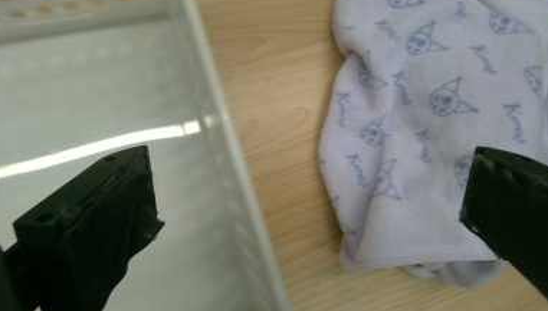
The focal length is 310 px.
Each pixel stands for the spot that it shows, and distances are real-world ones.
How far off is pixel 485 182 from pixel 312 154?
165 mm

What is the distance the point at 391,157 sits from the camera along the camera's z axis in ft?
0.72

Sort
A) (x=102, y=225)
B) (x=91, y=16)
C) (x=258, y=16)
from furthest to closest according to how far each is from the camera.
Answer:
(x=258, y=16) → (x=91, y=16) → (x=102, y=225)

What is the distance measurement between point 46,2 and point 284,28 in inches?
6.20

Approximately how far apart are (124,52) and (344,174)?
7.07 inches

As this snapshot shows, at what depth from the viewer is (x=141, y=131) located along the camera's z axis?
21.5cm

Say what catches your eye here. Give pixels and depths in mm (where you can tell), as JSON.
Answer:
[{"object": "basket floor", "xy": [79, 123], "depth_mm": 207}, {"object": "basket wall", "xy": [219, 138]}]

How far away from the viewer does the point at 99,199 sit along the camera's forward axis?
66mm

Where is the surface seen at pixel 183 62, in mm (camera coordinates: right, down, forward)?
(-65, -67, 223)

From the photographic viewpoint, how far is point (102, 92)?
212mm

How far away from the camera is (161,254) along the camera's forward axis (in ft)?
0.69

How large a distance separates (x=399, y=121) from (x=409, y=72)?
0.04m

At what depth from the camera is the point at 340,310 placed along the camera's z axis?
0.762ft

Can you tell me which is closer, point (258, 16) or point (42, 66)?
point (42, 66)

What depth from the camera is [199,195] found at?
0.22 m

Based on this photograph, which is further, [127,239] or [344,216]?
[344,216]

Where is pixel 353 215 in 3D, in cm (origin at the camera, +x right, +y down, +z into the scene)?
(5.7, 4.3, 22.4)

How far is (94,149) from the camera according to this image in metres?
0.21
